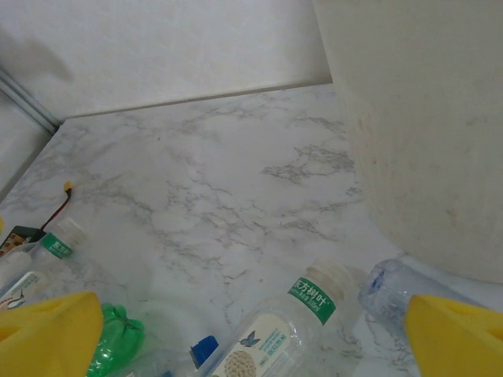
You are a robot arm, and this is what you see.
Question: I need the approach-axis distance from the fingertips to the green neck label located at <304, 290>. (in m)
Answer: 0.131 m

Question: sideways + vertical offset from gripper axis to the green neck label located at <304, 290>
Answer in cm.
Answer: right 4.3 cm; down 11.2 cm

